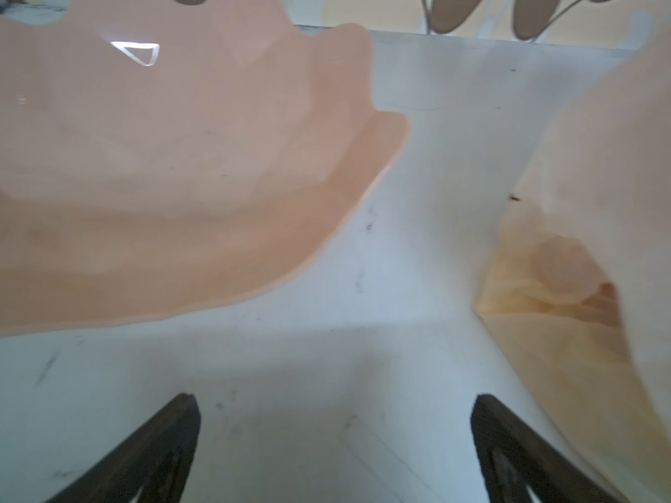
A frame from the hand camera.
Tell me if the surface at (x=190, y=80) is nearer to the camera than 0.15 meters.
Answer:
Nope.
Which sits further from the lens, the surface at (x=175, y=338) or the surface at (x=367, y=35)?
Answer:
The surface at (x=367, y=35).
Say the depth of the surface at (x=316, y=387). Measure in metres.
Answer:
0.140 meters.
